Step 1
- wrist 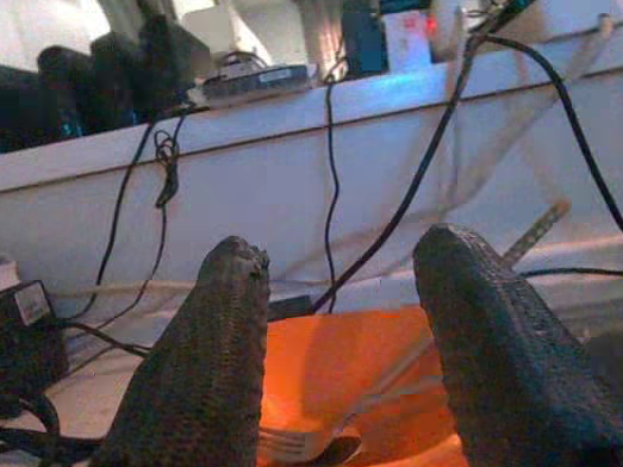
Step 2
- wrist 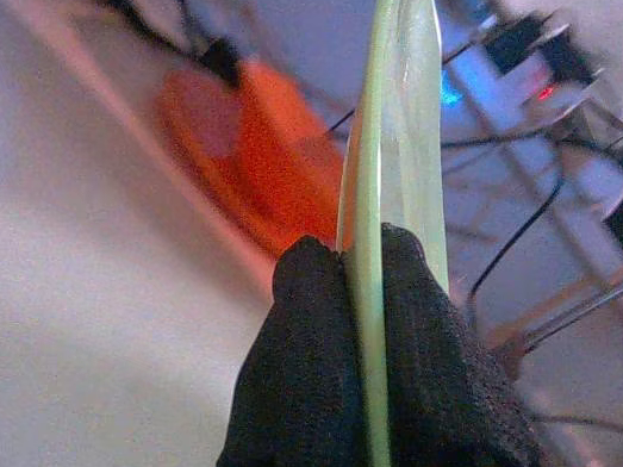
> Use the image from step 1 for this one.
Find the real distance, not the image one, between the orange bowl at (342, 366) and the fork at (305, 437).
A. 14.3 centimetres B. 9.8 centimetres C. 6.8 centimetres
C. 6.8 centimetres
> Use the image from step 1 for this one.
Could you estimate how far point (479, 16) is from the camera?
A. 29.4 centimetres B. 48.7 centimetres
B. 48.7 centimetres
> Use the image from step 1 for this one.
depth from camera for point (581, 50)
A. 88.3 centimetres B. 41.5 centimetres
B. 41.5 centimetres
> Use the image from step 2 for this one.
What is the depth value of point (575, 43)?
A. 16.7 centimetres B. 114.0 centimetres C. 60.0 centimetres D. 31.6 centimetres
C. 60.0 centimetres
